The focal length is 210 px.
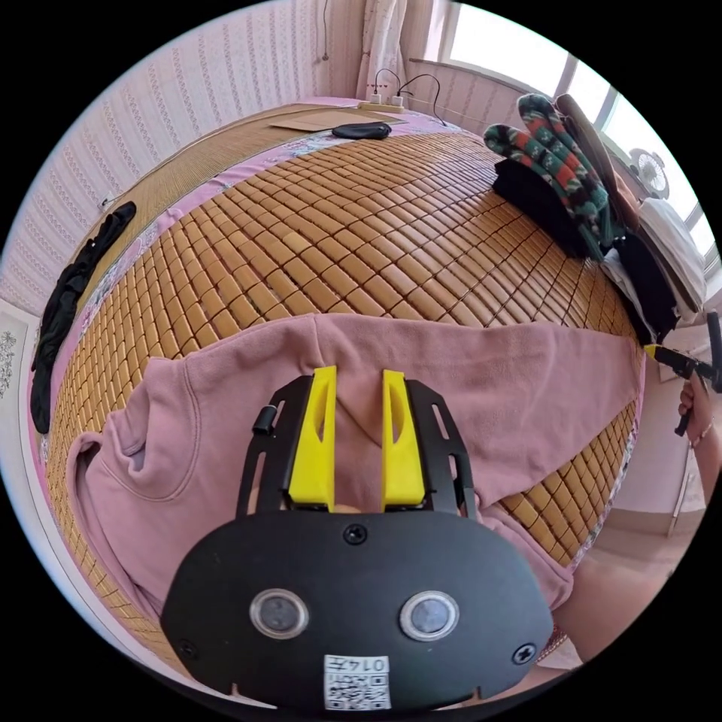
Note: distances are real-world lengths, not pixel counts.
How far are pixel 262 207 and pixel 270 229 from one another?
7.2 cm

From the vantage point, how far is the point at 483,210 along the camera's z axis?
276 mm

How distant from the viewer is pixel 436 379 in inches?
7.12

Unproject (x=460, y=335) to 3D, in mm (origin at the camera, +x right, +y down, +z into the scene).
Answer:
(92, -30, 188)

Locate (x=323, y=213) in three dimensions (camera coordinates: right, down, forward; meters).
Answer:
(-0.056, -0.215, 0.248)

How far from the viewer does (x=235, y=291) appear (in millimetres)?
207

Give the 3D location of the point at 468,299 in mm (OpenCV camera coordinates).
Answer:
(120, -78, 218)

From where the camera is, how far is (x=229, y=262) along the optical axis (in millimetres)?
218

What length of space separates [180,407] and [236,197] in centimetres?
35.8

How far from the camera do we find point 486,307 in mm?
217

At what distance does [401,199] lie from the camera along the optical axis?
0.263m

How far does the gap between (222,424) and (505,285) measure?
36.1 centimetres

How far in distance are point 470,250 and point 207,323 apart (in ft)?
1.118

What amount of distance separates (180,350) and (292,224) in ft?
0.692

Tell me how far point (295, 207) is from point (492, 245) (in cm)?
29.6

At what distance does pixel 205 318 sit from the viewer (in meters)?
0.197

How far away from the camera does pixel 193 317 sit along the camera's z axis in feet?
0.645

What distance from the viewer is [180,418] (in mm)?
158
